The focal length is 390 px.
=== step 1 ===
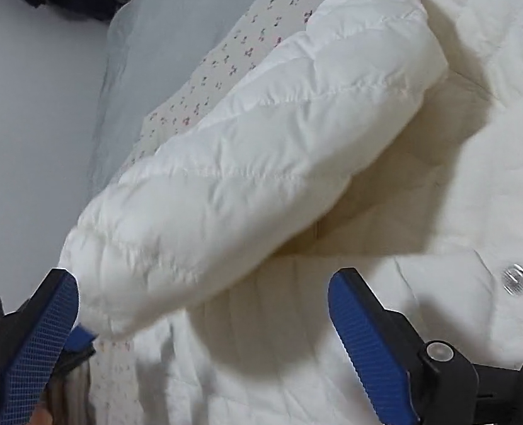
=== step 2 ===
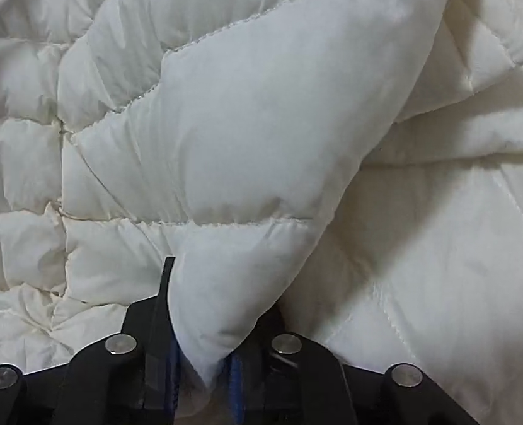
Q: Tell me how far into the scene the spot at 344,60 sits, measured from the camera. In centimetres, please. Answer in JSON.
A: {"answer_cm": 6.1}
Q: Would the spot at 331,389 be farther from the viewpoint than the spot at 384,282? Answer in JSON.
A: {"answer": false}
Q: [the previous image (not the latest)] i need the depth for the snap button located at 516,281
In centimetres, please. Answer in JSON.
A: {"answer_cm": 11.9}
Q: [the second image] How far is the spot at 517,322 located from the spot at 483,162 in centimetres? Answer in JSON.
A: {"answer_cm": 4.8}
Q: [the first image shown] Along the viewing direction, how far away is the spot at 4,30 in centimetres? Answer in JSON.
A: {"answer_cm": 168.5}
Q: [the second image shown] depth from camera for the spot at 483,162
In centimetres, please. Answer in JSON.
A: {"answer_cm": 10.3}
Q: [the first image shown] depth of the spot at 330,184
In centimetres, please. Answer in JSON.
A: {"answer_cm": 16.7}
